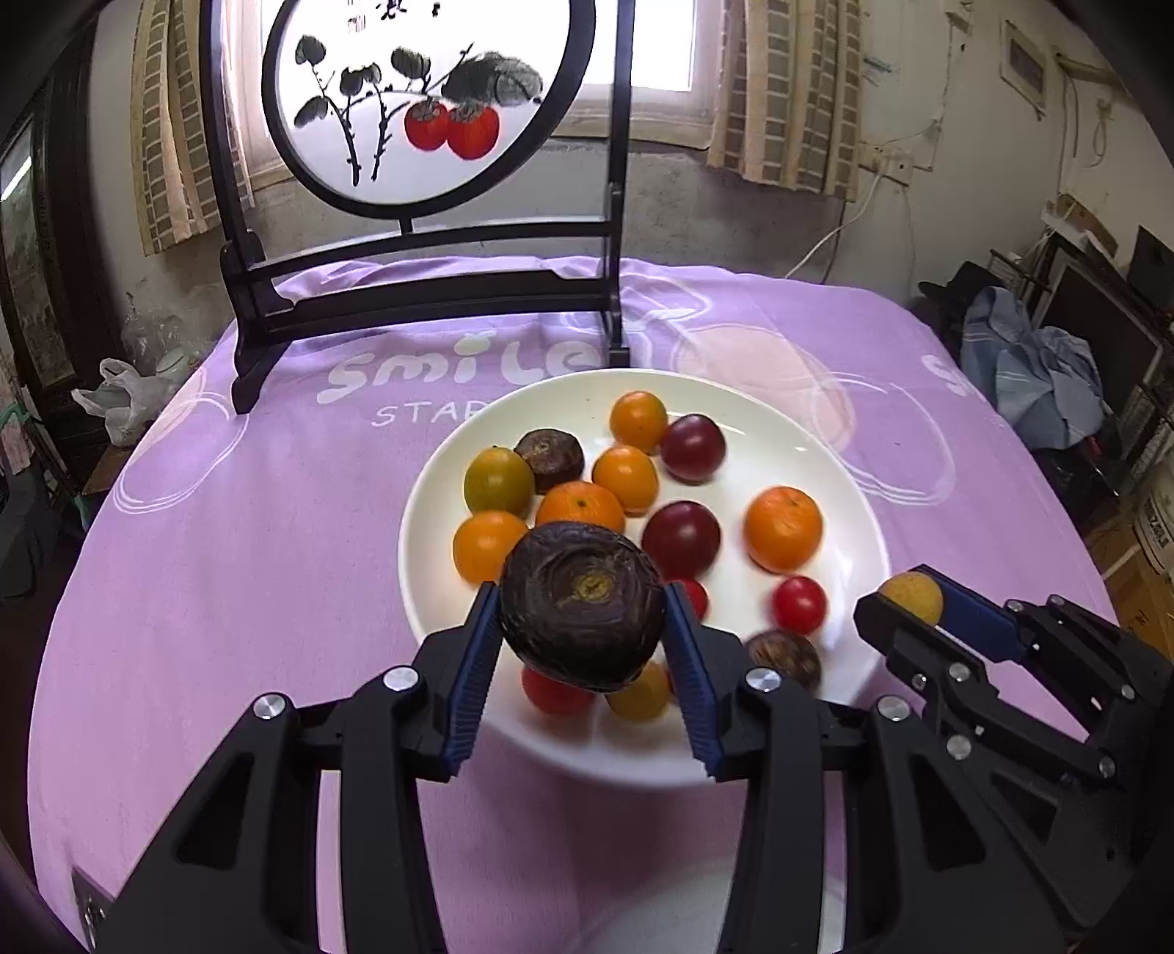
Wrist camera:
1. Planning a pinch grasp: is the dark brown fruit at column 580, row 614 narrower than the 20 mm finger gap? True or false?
false
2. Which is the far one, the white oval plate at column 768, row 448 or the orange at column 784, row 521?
the white oval plate
